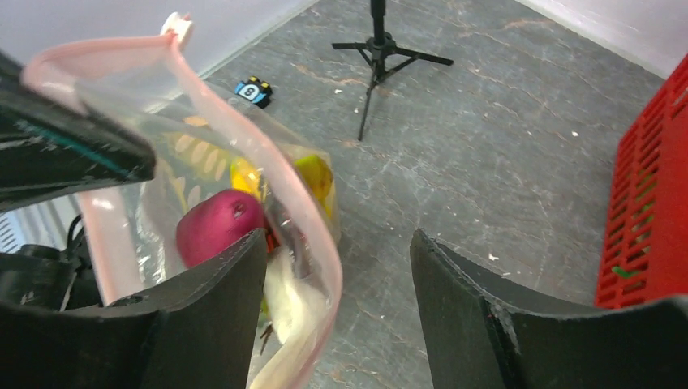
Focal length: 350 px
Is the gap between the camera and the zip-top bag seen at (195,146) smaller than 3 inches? no
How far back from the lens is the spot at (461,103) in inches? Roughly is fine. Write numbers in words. nineteen inches
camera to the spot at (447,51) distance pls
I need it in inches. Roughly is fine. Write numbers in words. twenty-one inches
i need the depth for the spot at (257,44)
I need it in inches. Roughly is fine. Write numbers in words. twenty-three inches
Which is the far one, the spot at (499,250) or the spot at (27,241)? the spot at (27,241)
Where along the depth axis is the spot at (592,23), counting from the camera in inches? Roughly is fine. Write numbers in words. twenty inches
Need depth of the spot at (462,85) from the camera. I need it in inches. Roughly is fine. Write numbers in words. twenty inches
